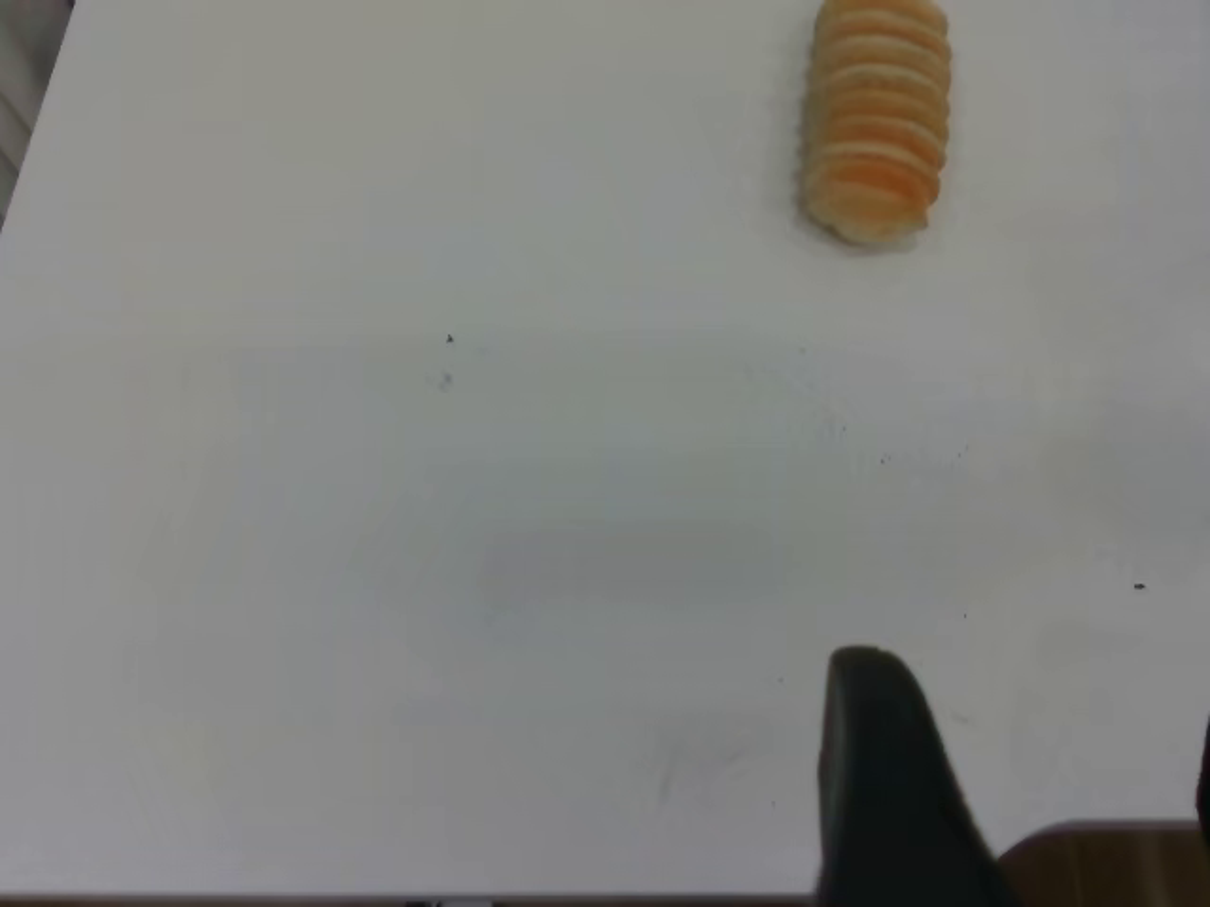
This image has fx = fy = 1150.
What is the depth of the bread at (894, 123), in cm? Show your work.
Physical size ≈ 6.5 cm
Endpoints: (803, 120), (948, 125)
Apparent size = √((948 − 803)² + (125 − 120)²) = 145 px
Depth = focal length × physical size / apparent size = 1150 × 6.5 / 145 = 51.6 cm
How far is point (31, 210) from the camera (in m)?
0.552
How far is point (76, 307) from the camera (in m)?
0.526
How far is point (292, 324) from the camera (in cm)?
51.9
